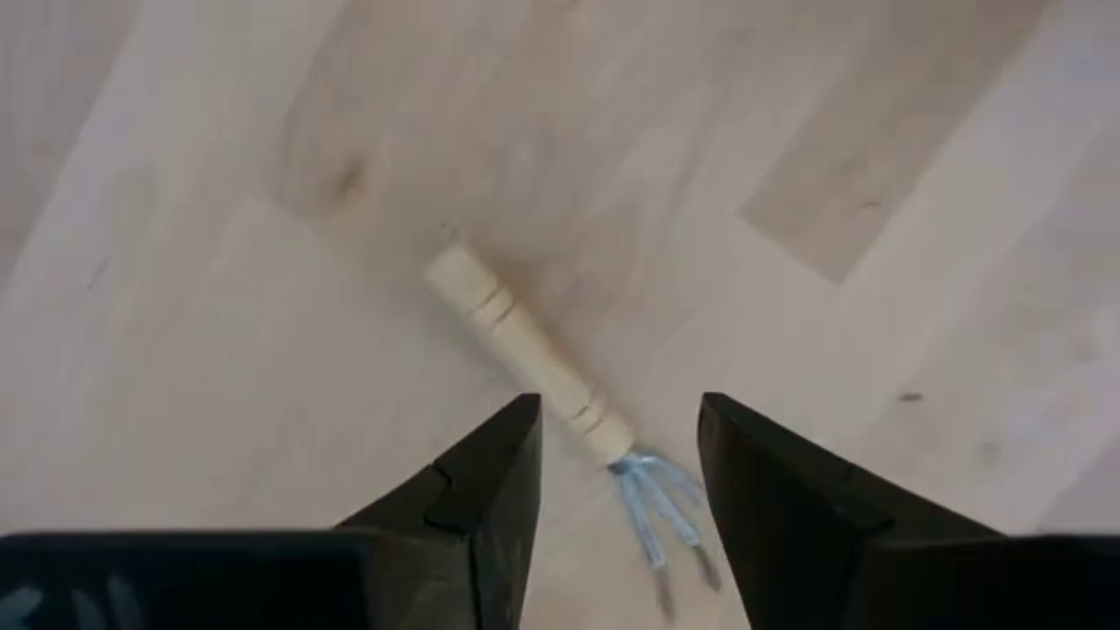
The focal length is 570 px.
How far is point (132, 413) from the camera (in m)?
0.193
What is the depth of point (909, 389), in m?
0.221
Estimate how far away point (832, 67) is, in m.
0.191
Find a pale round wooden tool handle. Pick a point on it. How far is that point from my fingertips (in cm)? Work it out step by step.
Where the fingertips would meet: pixel (617, 415), depth ≈ 10.9 cm
Pale round wooden tool handle: pixel (468, 286), depth ≈ 19.0 cm
Forward = object depth - fingertip depth = 19.0 - 10.9 = 8.1 cm
Right of the fingertips ≈ -4.2 cm
Down from the fingertips ≈ -2.9 cm
Straight-line distance = √(forward² + right² + down²) = √(8.1² + (-4.2)² + (-2.9)²) = 9.6 cm
